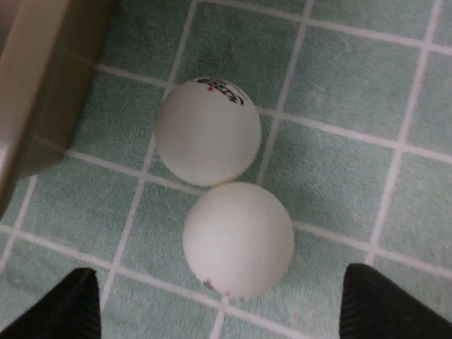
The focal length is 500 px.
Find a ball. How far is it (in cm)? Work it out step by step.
Location: (238, 231)
Edges: (198, 200), (279, 280)
Size in the image = √((279 - 198)² + (280 - 200)²) = 114 px
Physical size ≈ 4.1 cm
Distance = focal length × physical size / size in the image = 500 × 4.1 / 114 = 18.0 cm
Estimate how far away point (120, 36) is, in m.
0.235
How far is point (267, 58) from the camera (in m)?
0.221
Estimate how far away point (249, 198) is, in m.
0.178
